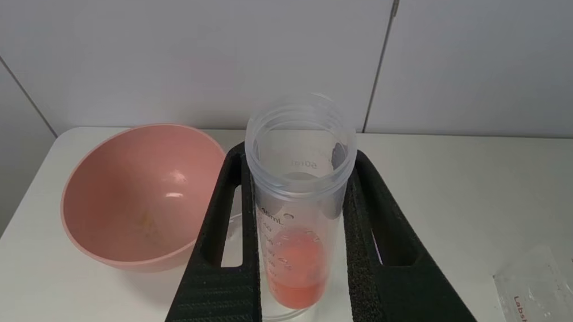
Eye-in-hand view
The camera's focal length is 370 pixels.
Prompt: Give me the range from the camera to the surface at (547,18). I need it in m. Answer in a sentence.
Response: The z-distance from the camera to the surface at (547,18) is 0.337 m.

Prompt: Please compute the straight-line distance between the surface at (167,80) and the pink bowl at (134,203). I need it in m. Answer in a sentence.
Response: In the real scene, the surface at (167,80) and the pink bowl at (134,203) are separated by 0.137 m, point to point.

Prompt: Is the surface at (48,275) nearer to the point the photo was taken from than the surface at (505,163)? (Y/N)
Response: Y

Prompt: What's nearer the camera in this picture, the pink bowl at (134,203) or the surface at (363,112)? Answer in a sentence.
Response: Checking the pink bowl at (134,203) against the surface at (363,112), the one with less depth is the pink bowl at (134,203).

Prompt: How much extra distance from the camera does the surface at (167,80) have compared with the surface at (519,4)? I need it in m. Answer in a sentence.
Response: Seen from the camera, the surface at (167,80) lies further off than the surface at (519,4) by about 0.072 m.

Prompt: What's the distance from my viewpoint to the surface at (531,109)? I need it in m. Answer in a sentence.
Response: The camera sees the surface at (531,109) at a depth of 0.422 m.

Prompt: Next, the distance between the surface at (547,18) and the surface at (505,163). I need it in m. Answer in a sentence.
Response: The Euclidean distance from the surface at (547,18) to the surface at (505,163) measures 0.158 m.

